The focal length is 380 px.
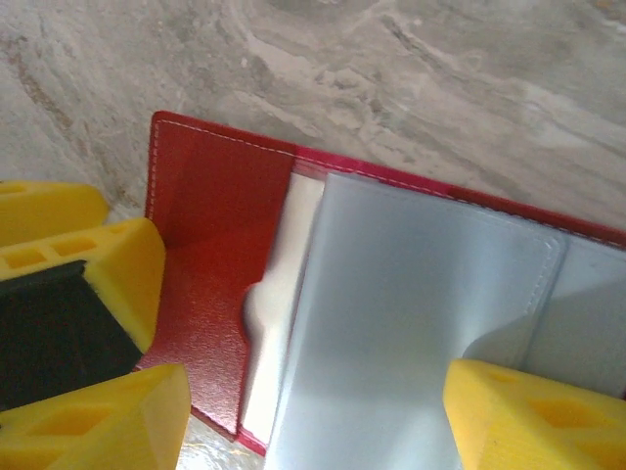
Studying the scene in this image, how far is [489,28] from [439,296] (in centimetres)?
6.2

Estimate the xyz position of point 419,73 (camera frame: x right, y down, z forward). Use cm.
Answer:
(2.6, -3.9, 9.3)

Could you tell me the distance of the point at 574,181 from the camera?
0.263 feet

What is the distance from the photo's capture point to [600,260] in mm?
78

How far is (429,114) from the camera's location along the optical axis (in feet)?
0.304

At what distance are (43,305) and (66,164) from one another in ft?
0.365

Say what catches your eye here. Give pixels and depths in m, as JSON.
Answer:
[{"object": "grey sheet", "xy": [411, 295], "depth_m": 0.095}]

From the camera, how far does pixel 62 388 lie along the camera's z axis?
0.097 m

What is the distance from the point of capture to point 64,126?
171 mm

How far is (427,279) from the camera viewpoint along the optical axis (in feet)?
0.304

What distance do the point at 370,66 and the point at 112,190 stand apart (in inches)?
4.71

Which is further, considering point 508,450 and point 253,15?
point 253,15

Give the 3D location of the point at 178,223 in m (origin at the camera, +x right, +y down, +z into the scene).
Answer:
(-0.048, -0.004, 0.136)

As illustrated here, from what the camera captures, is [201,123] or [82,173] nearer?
[201,123]

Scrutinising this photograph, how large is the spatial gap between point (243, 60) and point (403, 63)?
0.169 feet

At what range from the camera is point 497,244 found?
0.085 metres

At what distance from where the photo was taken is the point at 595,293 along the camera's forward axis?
0.260 feet

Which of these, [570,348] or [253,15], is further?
[253,15]
